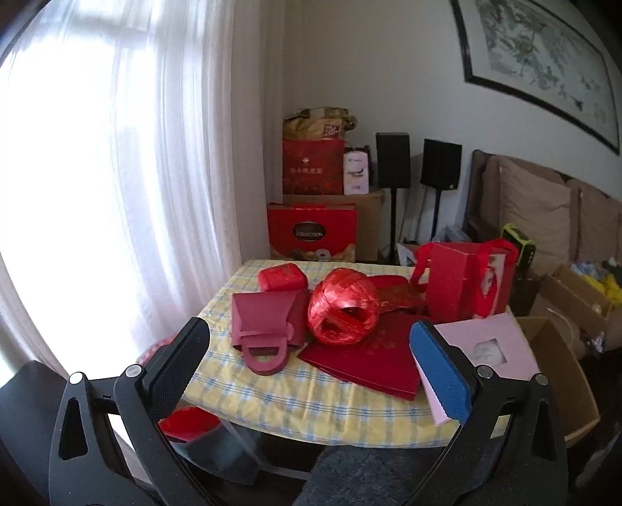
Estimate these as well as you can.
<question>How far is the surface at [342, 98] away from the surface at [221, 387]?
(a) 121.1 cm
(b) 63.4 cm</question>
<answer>(a) 121.1 cm</answer>
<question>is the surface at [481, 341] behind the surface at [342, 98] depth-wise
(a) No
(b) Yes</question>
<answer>(a) No</answer>
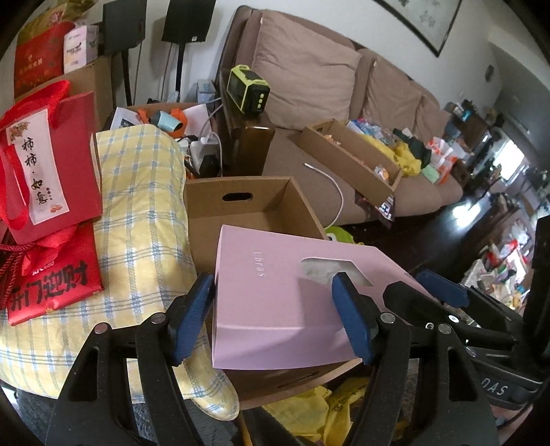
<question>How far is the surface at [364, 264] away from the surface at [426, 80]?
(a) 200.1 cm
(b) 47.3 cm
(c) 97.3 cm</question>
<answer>(a) 200.1 cm</answer>
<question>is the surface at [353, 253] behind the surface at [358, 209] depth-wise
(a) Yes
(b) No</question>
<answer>(b) No</answer>
